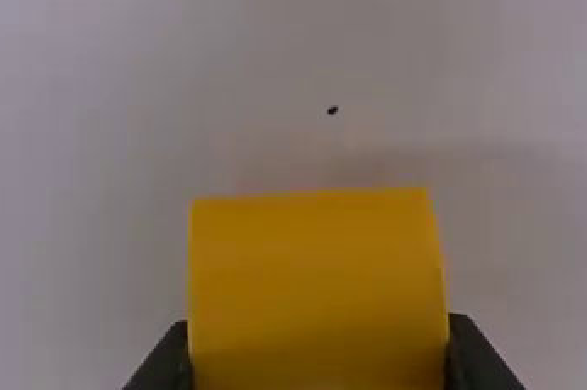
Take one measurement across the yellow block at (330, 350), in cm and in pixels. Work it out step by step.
Real size ≈ 3.1 cm
Opposite edges: (190, 350), (443, 350)
Size in the image = 443 - 190 = 253 px
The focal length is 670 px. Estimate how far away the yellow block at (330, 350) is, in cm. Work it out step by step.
Depth = focal length * real size / size in the image = 670 * 3.1 / 253 = 8.2 cm
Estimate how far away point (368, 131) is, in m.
0.108
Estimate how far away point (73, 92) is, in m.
0.103
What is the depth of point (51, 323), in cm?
11.6
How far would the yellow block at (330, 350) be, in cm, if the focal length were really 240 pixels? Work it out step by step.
Depth = focal length * real size / size in the image = 240 * 3.1 / 253 = 2.9 cm
